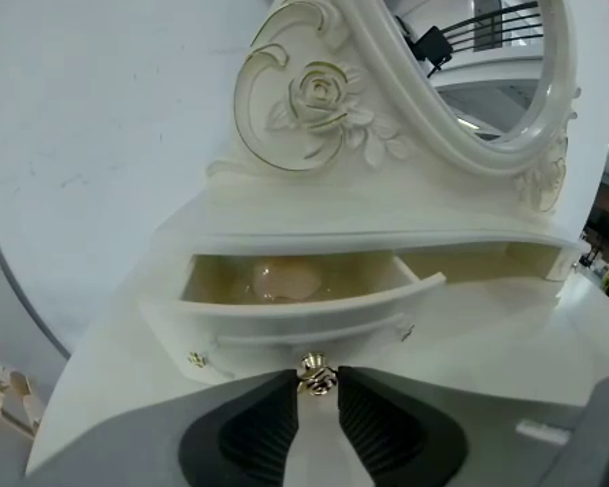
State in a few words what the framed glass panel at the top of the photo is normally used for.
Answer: Looking at one's reflection.
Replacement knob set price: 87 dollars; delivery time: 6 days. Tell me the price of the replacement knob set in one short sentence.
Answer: The replacement knob set costs 87 dollars.
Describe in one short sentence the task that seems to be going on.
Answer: The gripper seems to be opening or closing a small drawer by its knob.
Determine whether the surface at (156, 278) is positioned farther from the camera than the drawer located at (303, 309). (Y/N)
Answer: Y
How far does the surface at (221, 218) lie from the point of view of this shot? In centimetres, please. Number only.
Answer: 14.4
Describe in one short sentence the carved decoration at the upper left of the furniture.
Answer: It is a raised rose with leaves and curling scrolls edged in gold.
